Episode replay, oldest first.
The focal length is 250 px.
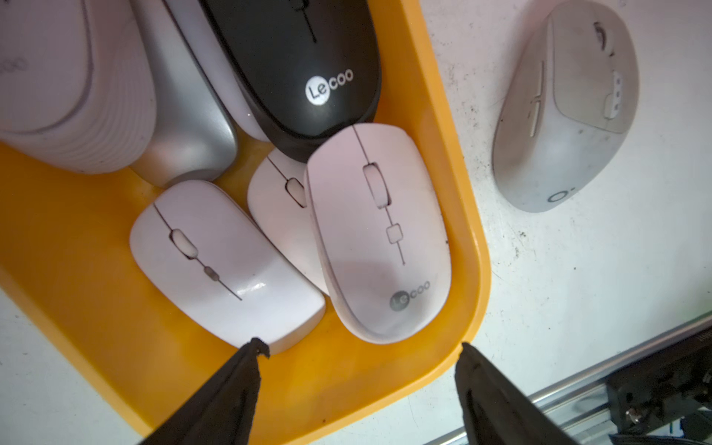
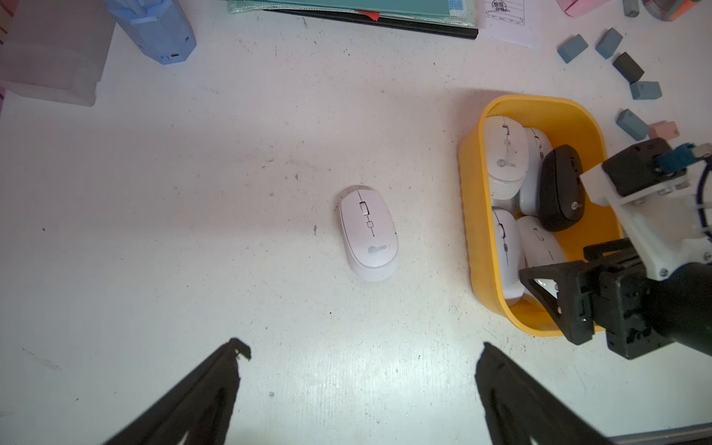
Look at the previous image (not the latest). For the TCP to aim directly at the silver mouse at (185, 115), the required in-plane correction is 0.076 m to the left and 0.077 m up.
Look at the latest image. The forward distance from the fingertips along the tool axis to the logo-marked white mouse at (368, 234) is 0.172 m.
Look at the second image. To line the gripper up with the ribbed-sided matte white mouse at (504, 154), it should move 0.168 m to the right and 0.022 m up.
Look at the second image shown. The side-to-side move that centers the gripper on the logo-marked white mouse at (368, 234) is 0.014 m to the right.
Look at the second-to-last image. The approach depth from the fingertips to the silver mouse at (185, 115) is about 0.056 m.
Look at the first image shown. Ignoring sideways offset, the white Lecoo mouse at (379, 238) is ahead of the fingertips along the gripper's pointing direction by 0.024 m.
